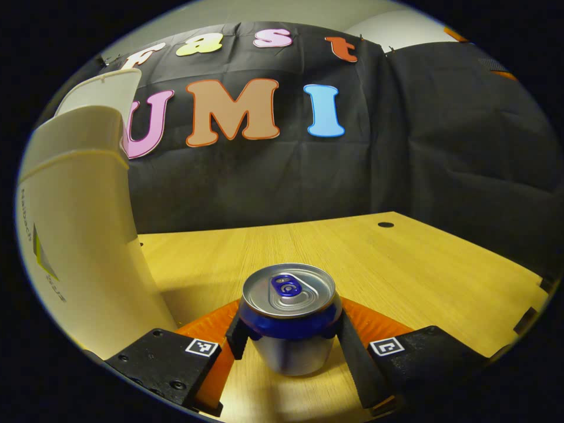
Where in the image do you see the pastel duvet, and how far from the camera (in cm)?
can't see any pastel duvet
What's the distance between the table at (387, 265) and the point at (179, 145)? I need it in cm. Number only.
72.8
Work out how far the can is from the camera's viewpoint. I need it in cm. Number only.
8.6
